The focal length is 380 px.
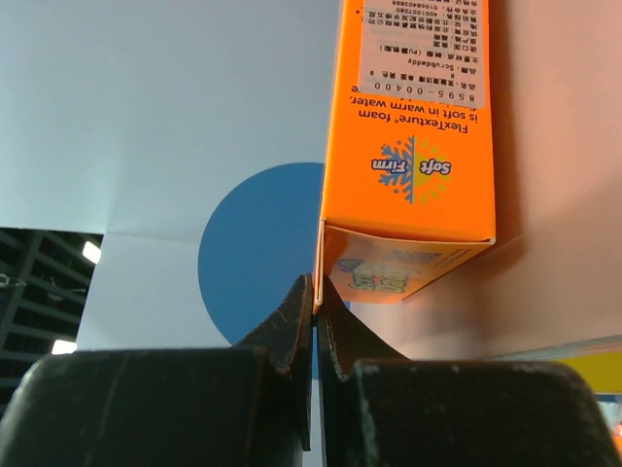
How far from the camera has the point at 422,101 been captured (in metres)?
0.119

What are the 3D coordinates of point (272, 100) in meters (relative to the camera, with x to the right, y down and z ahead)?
(-0.059, -0.178, 0.490)

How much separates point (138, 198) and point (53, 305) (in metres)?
2.211

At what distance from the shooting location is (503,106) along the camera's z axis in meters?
0.133

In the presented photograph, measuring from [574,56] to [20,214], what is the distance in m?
1.035

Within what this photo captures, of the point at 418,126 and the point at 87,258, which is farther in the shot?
the point at 87,258

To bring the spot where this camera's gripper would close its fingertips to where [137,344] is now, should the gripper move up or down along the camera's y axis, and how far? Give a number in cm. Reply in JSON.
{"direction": "down", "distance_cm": 21.3}

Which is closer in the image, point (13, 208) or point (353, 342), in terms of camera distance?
point (353, 342)

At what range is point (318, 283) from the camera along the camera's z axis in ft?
0.395

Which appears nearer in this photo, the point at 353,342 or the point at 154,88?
the point at 353,342

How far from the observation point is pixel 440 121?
11.7 centimetres

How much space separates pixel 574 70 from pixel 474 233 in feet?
0.171

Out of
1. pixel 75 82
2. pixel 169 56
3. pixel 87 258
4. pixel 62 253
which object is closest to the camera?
pixel 169 56

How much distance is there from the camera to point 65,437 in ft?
0.097

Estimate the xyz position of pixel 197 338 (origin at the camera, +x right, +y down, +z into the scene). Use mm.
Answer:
(-269, 219, 848)

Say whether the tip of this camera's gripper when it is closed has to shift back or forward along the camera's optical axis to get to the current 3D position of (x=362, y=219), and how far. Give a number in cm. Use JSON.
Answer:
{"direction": "back", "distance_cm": 4.3}

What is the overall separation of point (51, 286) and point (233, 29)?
261.6 centimetres

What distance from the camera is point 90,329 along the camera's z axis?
0.833 m

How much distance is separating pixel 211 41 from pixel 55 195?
0.546 m

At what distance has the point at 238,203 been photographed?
0.339 metres

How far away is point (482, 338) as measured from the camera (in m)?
0.131

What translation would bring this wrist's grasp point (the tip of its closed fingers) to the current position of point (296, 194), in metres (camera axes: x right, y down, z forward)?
(-0.018, -0.059, 0.198)

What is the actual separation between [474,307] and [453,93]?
0.244 feet

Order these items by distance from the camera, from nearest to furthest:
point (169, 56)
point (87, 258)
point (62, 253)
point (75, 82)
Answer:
1. point (169, 56)
2. point (75, 82)
3. point (62, 253)
4. point (87, 258)

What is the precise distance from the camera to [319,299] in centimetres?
11.4

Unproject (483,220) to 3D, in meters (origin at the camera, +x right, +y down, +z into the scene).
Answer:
(0.046, -0.005, 0.107)

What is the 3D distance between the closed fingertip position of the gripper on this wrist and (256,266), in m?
0.180
